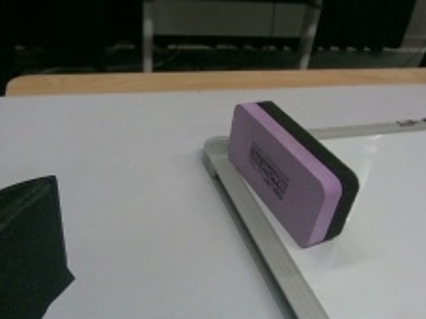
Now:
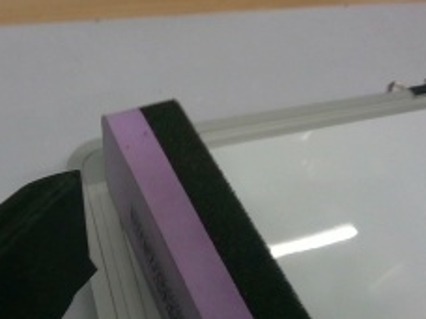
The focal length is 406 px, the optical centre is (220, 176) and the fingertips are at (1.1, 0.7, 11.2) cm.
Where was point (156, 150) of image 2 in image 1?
[267, 115]
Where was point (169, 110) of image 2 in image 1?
[269, 103]
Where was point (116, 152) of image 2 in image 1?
[244, 116]
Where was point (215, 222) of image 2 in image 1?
[303, 140]
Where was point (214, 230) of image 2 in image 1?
[303, 142]
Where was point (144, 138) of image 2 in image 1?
[260, 111]
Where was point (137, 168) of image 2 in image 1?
[259, 119]
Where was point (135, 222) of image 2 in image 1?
[253, 152]
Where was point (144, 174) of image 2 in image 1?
[264, 121]
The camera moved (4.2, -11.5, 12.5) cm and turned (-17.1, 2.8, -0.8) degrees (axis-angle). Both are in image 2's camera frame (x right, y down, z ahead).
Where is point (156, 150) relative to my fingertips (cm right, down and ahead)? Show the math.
Same point in image 1: (267, 115)
Lens distortion: small
With the camera's turn undone = (267, 115) rotated by (17.1, -2.8, 0.8) degrees = (252, -18)
Parallax in y = -18 - 150 = -168 px
Pixels from centre = -18 - 176 = -194 px
Depth = (focal length * move down - pixels from centre * move ahead) / parallax = (406 * (-11.5) - (-194) * 12.5) / (-168) = (-4669 - (-2425)) / (-168) = -2244 / (-168) = 13.4 cm
Right of the camera = (x - centre x) * depth / focal length = (156 - 220) * 13.4 / 406 = -2.1 cm
Down from the camera = (y - centre y) * depth / focal length = (150 - 176) * 13.4 / 406 = -0.9 cm
Offset = (right, down, depth) - fingertips = (-2.1, -0.9, 13.4) - (1.1, 0.7, 11.2) = (-3.2, -1.6, 2.2) cm
Would the fingertips close on that exact spot? no
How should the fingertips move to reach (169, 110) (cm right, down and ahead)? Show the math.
Same point in image 1: (269, 103)
Lens distortion: small
With the camera's turn undone = (269, 103) rotated by (17.1, -2.8, 0.8) degrees = (255, -32)
Parallax in y = -32 - 110 = -142 px
Pixels from centre = -32 - 176 = -208 px
Depth = (focal length * move down - pixels from centre * move ahead) / parallax = (406 * (-11.5) - (-208) * 12.5) / (-142) = (-4669 - (-2600)) / (-142) = -2069 / (-142) = 14.6 cm
Right of the camera = (x - centre x) * depth / focal length = (169 - 220) * 14.6 / 406 = -1.8 cm
Down from the camera = (y - centre y) * depth / focal length = (110 - 176) * 14.6 / 406 = -2.4 cm
Offset = (right, down, depth) - fingertips = (-1.8, -2.4, 14.6) - (1.1, 0.7, 11.2) = (-2.9, -3.1, 3.4) cm
Would the fingertips close on that exact spot? no
